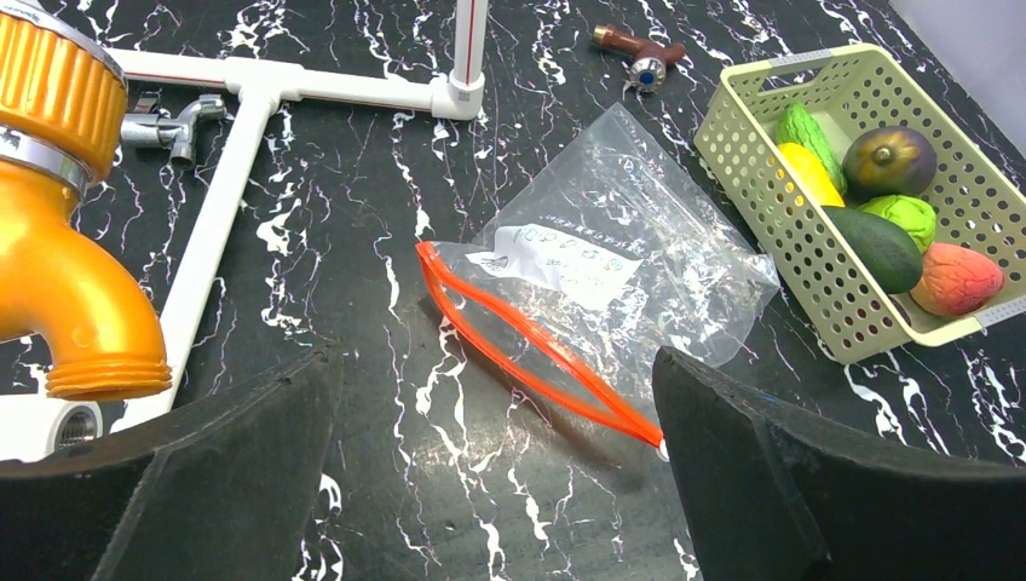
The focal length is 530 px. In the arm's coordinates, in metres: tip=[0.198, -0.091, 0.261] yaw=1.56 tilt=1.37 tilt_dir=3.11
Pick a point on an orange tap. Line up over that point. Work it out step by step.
Orange tap: pixel (53, 242)
Going straight down, the gripper lands at: (453, 488)
Error right in the image: about -0.094 m
Error up in the image: about 0.002 m
Image right, in the arm's axes = (cos(yaw), sin(yaw)) = (cos(1.56), sin(1.56)) = (0.011, 1.000)
Image up, in the arm's axes = (-sin(yaw), cos(yaw)) = (-1.000, 0.011)
Move = error right * image right + error up * image up = -0.094 * (0.011, 1.000) + 0.002 * (-1.000, 0.011) = (-0.003, -0.094) m
New position = tip + move = (0.198, -0.091) + (-0.003, -0.094) = (0.195, -0.185) m
Length of the move = sqrt((-0.003)^2 + (-0.094)^2) = 0.094 m
Lined up before moving (within 0.02 m)? 0.094 >= 0.02, so no
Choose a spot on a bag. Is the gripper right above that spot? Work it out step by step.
Bag: pixel (611, 259)
Going straight down, the gripper lands at: (453, 488)
Error right in the image: about 0.098 m
Error up in the image: about 0.138 m
Image right, in the arm's axes = (cos(yaw), sin(yaw)) = (cos(1.56), sin(1.56)) = (0.011, 1.000)
Image up, in the arm's axes = (-sin(yaw), cos(yaw)) = (-1.000, 0.011)
Move = error right * image right + error up * image up = 0.098 * (0.011, 1.000) + 0.138 * (-1.000, 0.011) = (-0.137, 0.100) m
New position = tip + move = (0.198, -0.091) + (-0.137, 0.100) = (0.061, 0.009) m
Length of the move = sqrt((-0.137)^2 + 0.100^2) = 0.170 m
Lined up (within 0.02 m)? 0.170 >= 0.02, so no
